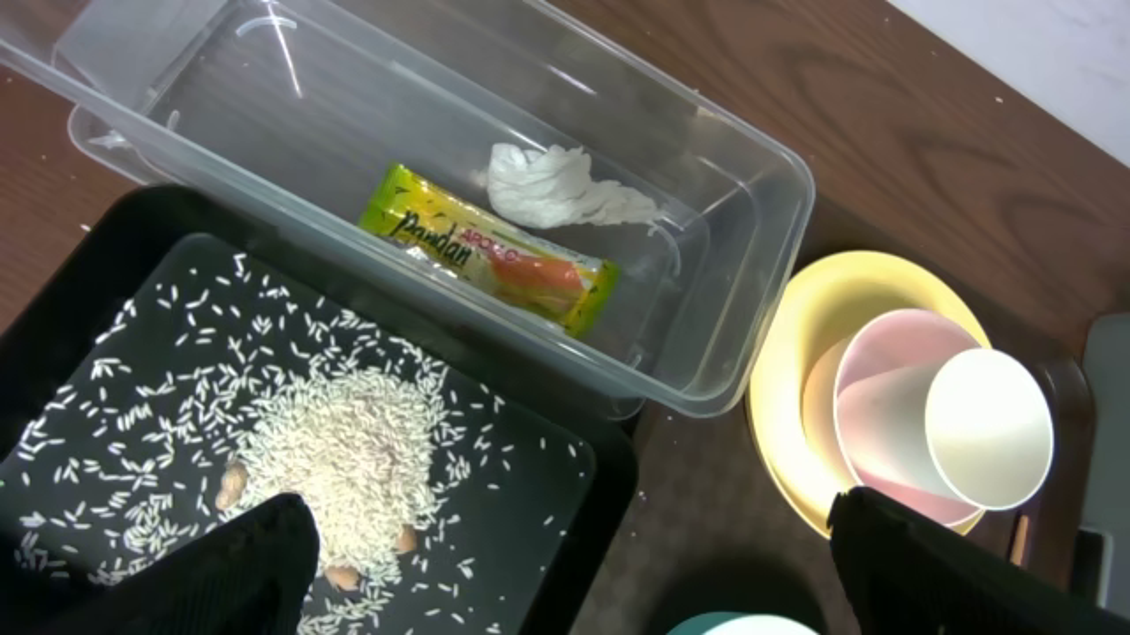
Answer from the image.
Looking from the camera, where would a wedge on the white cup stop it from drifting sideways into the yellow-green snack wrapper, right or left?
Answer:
Left.
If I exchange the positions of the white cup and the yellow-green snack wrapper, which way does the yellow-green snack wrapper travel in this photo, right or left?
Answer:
Right.
